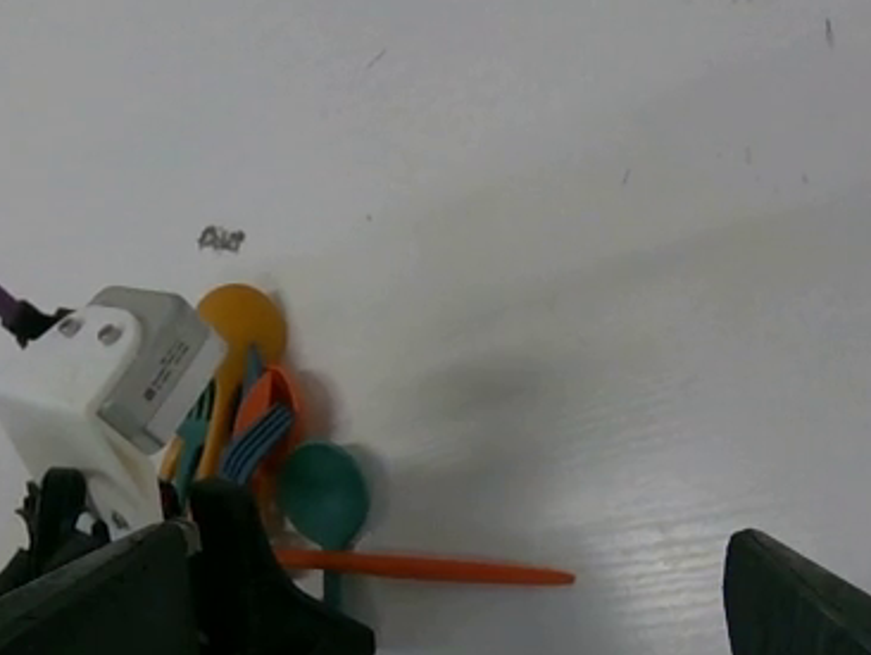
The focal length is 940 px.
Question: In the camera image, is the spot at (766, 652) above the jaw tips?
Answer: no

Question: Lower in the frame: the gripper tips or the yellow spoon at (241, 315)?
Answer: the gripper tips

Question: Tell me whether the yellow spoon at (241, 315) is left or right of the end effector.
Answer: left

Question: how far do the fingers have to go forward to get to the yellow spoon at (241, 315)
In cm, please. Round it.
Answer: 22

